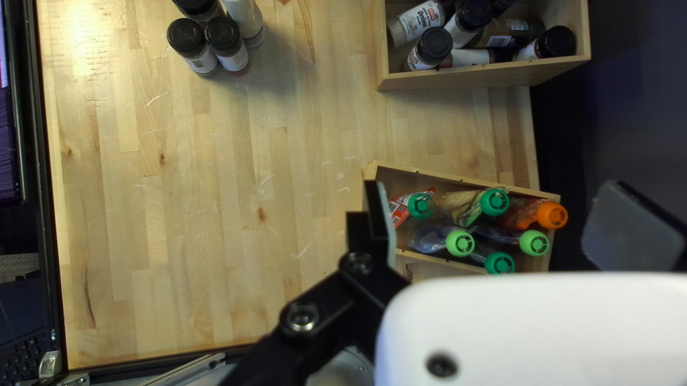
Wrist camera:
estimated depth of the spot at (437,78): 55.6 cm
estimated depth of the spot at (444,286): 9.1 cm
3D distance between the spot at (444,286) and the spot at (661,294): 4.6 cm
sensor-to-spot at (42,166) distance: 56.1 cm
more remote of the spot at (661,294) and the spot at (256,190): the spot at (256,190)
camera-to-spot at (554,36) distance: 51.5 cm
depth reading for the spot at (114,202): 57.1 cm
